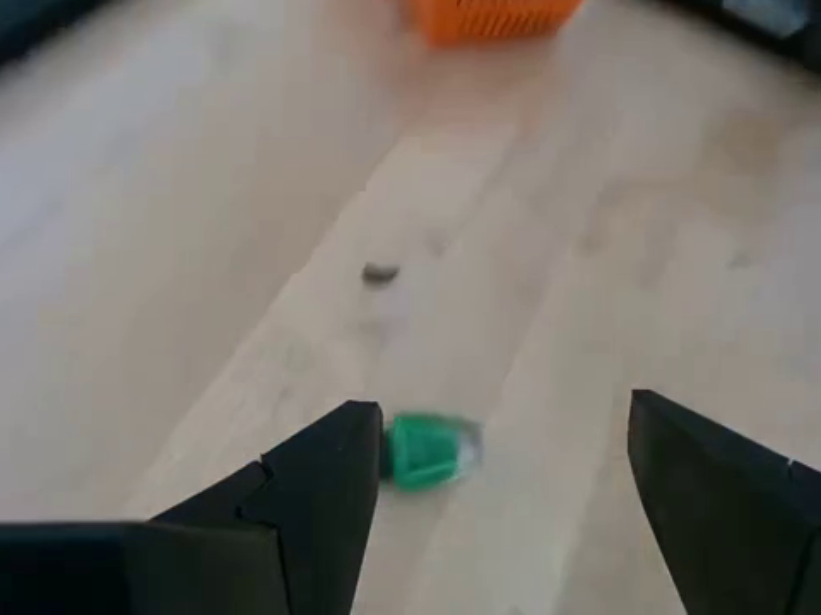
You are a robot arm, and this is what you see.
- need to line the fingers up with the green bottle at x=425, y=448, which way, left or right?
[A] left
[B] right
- [A] left
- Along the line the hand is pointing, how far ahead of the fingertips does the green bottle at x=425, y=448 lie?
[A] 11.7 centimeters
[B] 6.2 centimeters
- [B] 6.2 centimeters
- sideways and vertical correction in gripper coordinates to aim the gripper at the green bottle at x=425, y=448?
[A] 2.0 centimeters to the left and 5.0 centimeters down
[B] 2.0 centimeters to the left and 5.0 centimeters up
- [A] 2.0 centimeters to the left and 5.0 centimeters down
